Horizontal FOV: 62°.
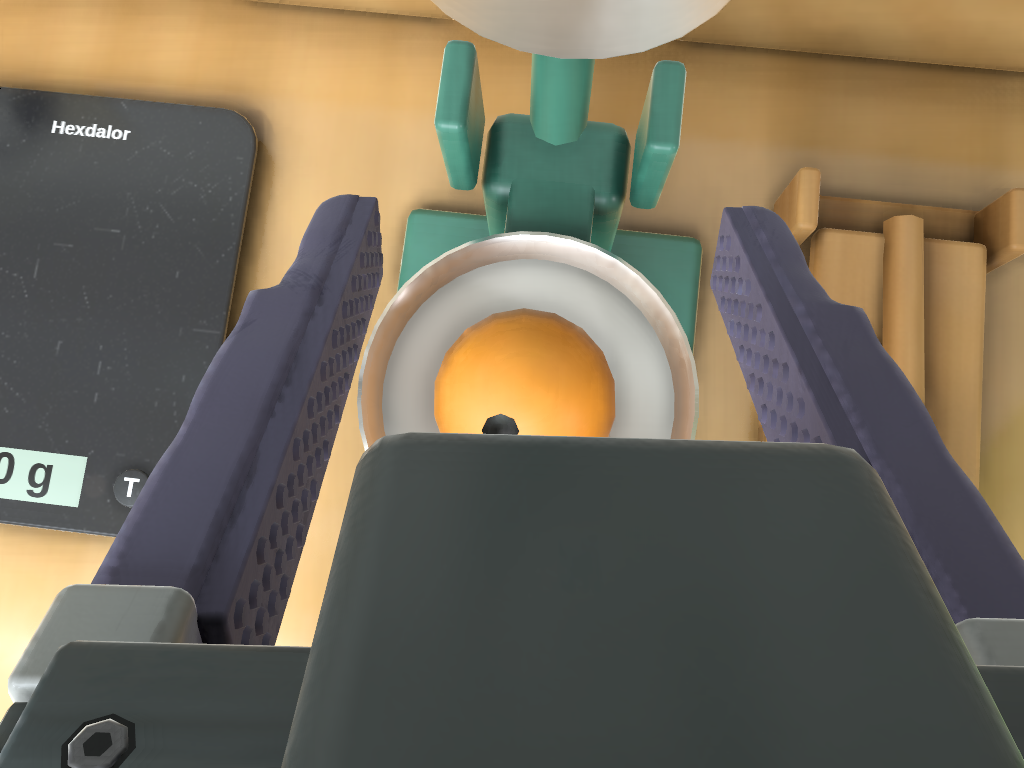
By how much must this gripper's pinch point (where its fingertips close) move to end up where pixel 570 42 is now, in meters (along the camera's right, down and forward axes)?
(0.008, -0.059, 0.051)

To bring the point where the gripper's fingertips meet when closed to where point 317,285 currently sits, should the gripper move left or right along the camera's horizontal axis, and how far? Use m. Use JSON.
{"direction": "left", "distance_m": 0.037}

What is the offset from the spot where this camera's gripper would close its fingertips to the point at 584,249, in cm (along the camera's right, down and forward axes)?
(1.6, -1.6, 11.0)

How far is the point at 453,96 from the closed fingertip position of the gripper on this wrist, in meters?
0.11

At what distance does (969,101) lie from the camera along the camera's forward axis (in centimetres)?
44.5

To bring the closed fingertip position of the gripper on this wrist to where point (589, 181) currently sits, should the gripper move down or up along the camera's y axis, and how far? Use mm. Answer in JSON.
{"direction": "up", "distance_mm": 43}

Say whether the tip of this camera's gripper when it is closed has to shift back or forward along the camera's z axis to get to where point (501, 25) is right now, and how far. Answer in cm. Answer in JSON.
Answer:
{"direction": "forward", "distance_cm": 4.8}

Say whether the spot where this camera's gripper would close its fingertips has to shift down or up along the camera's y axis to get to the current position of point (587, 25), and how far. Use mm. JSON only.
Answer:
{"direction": "up", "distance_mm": 61}

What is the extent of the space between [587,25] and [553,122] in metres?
0.05

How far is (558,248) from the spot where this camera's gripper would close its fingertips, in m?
0.12

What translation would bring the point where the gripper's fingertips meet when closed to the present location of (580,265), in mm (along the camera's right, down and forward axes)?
(16, -12, 119)

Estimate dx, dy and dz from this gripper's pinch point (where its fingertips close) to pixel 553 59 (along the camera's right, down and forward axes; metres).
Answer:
(0.004, -0.061, 0.067)

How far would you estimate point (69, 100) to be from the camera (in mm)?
439

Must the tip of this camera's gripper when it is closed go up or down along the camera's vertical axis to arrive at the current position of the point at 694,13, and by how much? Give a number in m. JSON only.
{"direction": "up", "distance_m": 0.060}

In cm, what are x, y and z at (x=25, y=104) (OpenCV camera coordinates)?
(-25.0, -14.4, 43.9)

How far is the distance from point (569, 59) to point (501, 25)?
0.03 metres

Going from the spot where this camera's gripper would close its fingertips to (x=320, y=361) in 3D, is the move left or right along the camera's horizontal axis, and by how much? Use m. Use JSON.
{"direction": "left", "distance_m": 0.033}

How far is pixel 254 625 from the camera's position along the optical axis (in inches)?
3.50

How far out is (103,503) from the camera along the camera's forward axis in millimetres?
407
